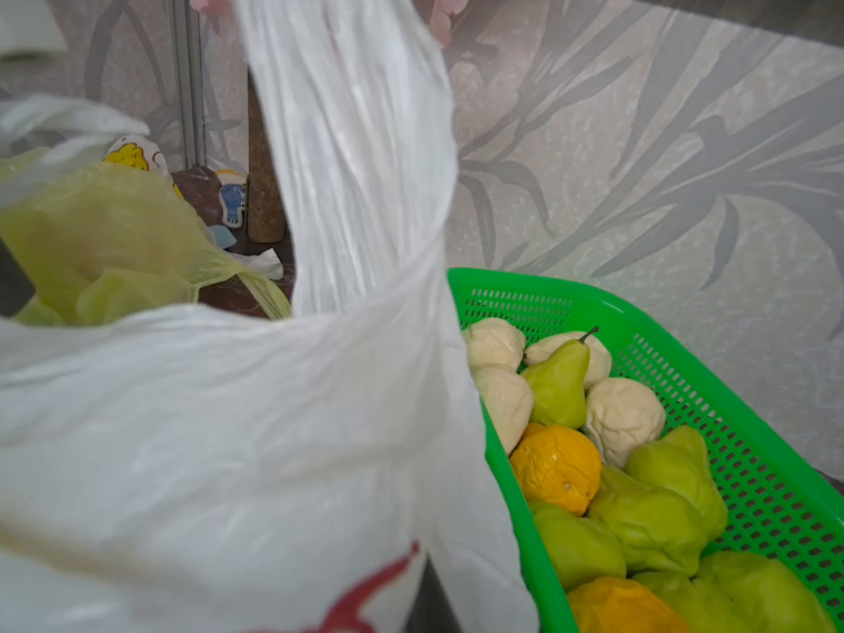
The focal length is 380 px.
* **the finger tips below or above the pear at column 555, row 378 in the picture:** below
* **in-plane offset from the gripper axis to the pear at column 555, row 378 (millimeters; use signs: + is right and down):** [170, 112]
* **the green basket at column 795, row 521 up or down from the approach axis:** down
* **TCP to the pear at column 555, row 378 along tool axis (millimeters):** 248
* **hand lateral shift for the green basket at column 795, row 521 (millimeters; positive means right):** 313
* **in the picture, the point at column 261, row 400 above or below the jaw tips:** above
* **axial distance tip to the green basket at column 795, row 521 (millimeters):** 135
